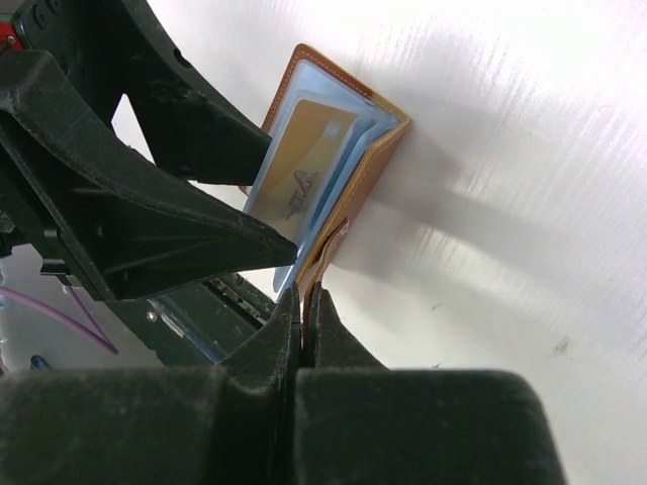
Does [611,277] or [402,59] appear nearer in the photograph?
[611,277]

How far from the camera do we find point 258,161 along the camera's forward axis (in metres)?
0.198

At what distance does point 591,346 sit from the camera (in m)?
0.177

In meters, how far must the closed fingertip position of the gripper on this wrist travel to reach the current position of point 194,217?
0.051

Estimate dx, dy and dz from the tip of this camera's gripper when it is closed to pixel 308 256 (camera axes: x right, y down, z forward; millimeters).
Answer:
(-1, -15, 21)

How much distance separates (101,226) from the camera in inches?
5.60

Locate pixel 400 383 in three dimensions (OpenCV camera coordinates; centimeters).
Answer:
(0.6, 1.2, 3.3)

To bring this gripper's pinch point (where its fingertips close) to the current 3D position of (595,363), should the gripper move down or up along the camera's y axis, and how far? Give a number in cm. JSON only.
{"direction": "down", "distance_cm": 3.4}

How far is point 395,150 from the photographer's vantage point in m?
0.211

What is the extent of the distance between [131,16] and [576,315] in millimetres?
221

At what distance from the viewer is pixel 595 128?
6.27 inches

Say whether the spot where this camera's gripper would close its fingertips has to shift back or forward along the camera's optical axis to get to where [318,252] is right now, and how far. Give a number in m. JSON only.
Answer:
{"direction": "forward", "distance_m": 0.020}

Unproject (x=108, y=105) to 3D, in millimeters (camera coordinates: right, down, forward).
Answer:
(-89, -57, 160)

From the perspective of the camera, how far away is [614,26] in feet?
0.490

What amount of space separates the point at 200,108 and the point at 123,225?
62mm

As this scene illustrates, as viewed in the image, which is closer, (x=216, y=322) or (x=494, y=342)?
(x=494, y=342)

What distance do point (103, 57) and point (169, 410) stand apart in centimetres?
16.7

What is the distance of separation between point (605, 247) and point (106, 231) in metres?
0.201

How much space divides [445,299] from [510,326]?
34 millimetres

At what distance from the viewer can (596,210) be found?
0.541 ft

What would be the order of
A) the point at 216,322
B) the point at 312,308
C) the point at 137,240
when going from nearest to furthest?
the point at 312,308, the point at 137,240, the point at 216,322

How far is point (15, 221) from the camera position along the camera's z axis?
133 millimetres

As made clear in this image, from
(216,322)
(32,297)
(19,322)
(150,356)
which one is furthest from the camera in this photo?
(19,322)

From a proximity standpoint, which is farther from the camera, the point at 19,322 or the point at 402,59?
the point at 19,322

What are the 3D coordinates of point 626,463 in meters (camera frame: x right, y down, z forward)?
(0.137, 0.100, 0.179)

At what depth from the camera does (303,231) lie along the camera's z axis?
0.570 feet

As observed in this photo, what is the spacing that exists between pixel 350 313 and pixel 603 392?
0.447ft
